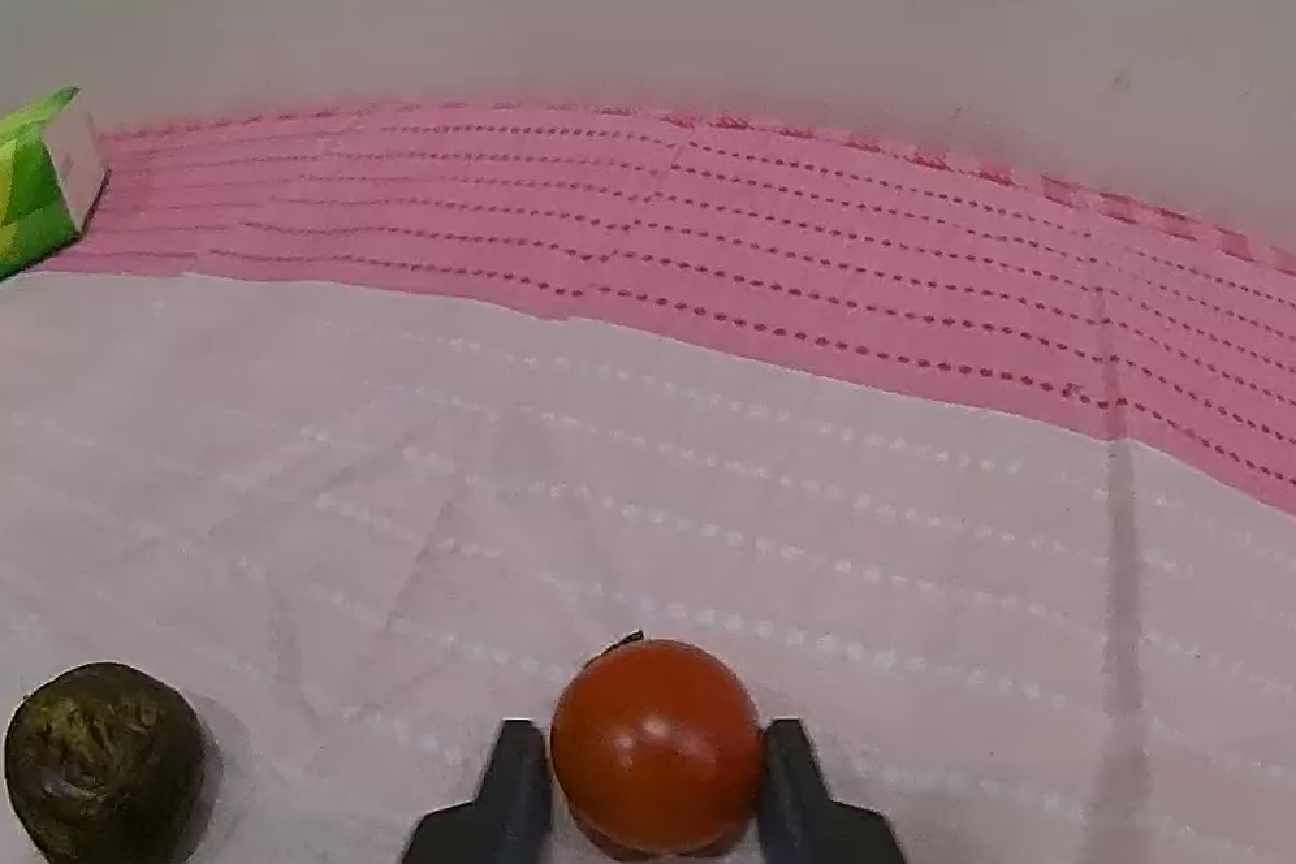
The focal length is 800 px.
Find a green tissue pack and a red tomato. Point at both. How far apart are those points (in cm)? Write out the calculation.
Green tissue pack: at (13, 191), depth ≈ 24.6 cm
Red tomato: at (656, 731), depth ≈ 10.4 cm
Difference in the image plane ≈ 33.4 cm
Depth difference = 24.6 - 10.4 = 14.2 cm
Straight-line distance = sqrt(difference in the image plane^2 + depth difference^2) = sqrt(33.4^2 + 14.2^2) = 36.3 cm
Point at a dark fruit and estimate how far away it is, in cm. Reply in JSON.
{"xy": [107, 748], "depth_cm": 10.5}
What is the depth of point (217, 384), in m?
0.199
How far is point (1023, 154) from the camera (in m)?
0.260
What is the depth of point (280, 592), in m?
0.153
